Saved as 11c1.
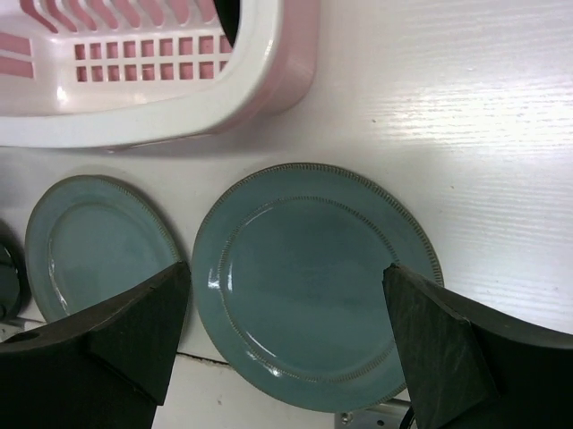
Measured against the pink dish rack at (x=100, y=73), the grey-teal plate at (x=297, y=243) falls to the right in the image.
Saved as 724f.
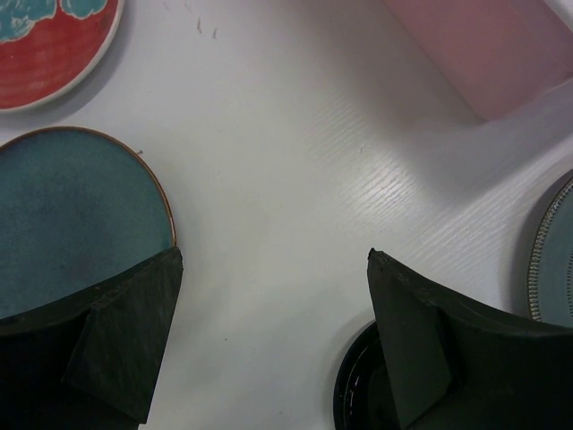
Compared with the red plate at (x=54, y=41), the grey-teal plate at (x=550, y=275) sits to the right in the photo.
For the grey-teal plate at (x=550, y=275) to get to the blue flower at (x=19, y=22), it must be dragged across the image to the left.
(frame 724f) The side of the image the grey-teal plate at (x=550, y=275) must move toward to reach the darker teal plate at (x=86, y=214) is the left.
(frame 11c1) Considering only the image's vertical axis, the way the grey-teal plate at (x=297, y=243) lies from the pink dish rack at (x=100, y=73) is down.
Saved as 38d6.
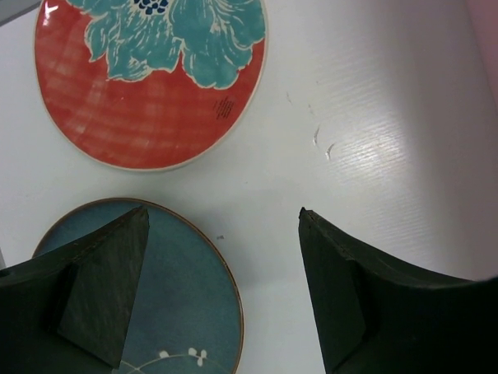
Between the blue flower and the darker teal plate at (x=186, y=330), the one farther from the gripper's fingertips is the blue flower.
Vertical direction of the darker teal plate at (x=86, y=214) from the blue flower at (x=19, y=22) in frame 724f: down
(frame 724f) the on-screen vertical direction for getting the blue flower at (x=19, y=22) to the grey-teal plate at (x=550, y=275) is down
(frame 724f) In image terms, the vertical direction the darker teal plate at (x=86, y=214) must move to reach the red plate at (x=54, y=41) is up.
